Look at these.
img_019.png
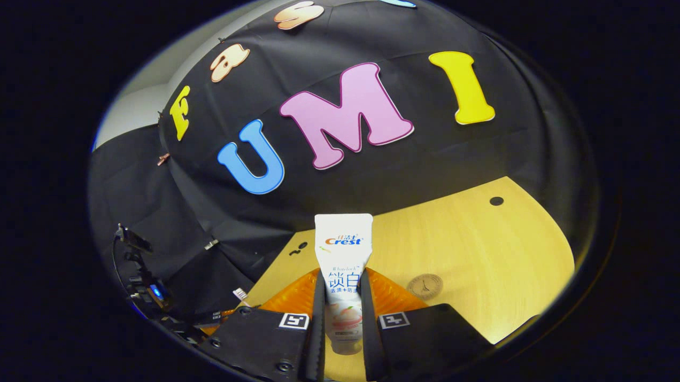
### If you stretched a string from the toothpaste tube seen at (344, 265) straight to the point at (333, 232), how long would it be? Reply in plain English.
The toothpaste tube seen at (344, 265) and the point at (333, 232) sit about 30 millimetres from each other.

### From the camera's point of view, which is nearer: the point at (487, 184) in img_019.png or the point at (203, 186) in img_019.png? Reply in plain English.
In the comparison between the point at (487, 184) in img_019.png and the point at (203, 186) in img_019.png, the closer to the camera is the point at (487, 184) in img_019.png.

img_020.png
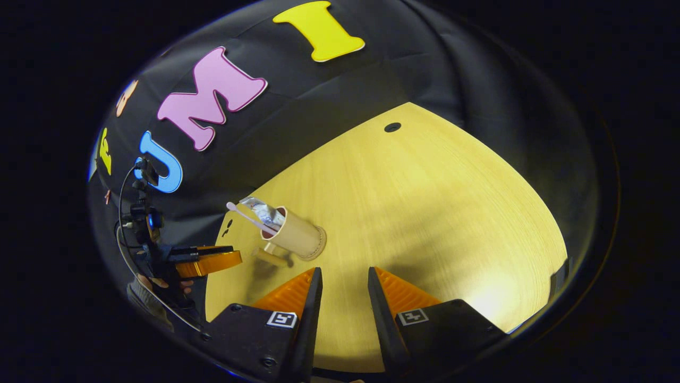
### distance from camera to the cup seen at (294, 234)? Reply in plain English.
The camera is separated from the cup seen at (294, 234) by 311 millimetres.

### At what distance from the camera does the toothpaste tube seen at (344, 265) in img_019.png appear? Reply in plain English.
The camera is separated from the toothpaste tube seen at (344, 265) in img_019.png by 109 millimetres.

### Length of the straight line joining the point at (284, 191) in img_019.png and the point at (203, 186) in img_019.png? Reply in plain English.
Between the point at (284, 191) in img_019.png and the point at (203, 186) in img_019.png, the distance is 561 millimetres.

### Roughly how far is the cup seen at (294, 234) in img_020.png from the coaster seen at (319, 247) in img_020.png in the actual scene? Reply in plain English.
The segment joining the cup seen at (294, 234) in img_020.png and the coaster seen at (319, 247) in img_020.png has a length of 72 millimetres.

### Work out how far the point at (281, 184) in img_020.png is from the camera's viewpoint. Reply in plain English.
The point at (281, 184) in img_020.png has a depth from the camera of 669 millimetres.

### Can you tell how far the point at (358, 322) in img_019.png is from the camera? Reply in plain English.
The depth of the point at (358, 322) in img_019.png is 82 millimetres.

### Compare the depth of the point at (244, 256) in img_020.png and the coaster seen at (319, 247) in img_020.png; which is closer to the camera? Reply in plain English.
Of the point at (244, 256) in img_020.png and the coaster seen at (319, 247) in img_020.png, the lower depth value goes to the coaster seen at (319, 247) in img_020.png.

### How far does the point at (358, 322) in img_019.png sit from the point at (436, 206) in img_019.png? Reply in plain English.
From the point at (436, 206) in img_019.png to the point at (358, 322) in img_019.png it is 669 millimetres.

